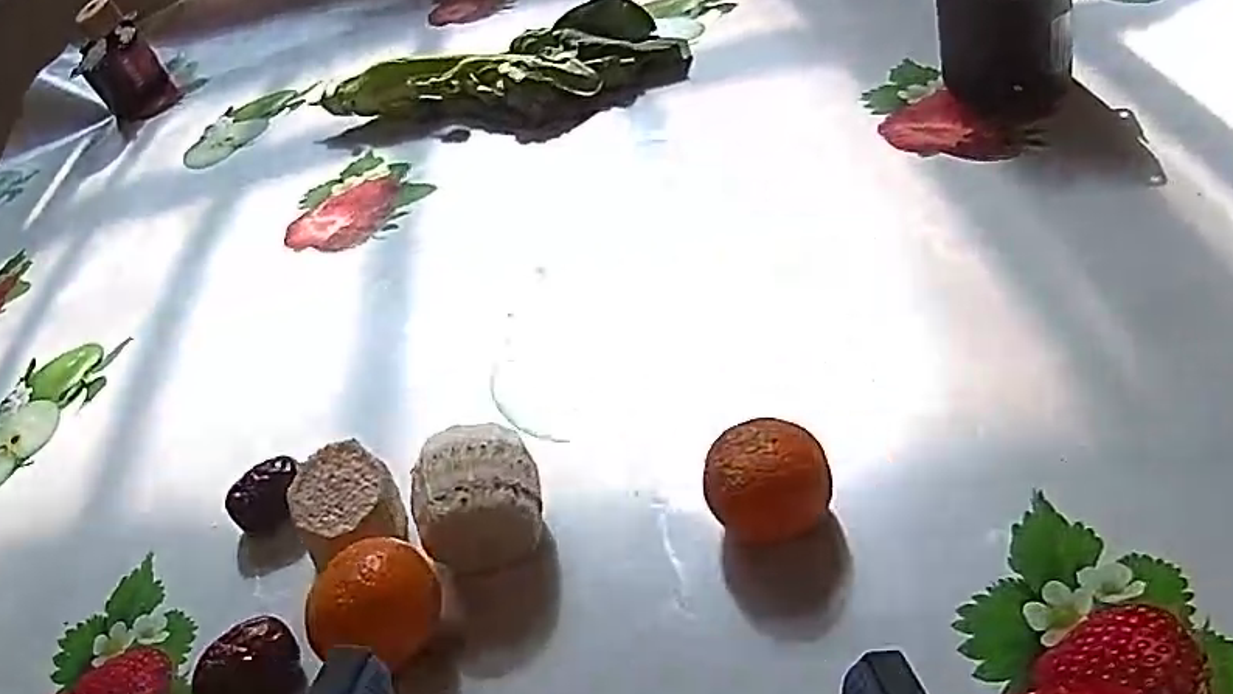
**When the black pot at (1000, 34) is the comparison point, does the tangerine at (767, 475) sit farther from the camera or closer to it?**
Closer.

**Judging by the photo, is the tangerine at (767, 475) more to the left or more to the right than the black pot at (1000, 34)?**
Left.

**In terms of width, is the tangerine at (767, 475) smaller than 1 cm? Yes or no?**
No.

**Starting from the tangerine at (767, 475), which way in the image do you go to reach the black pot at (1000, 34): up or down?**
Up.

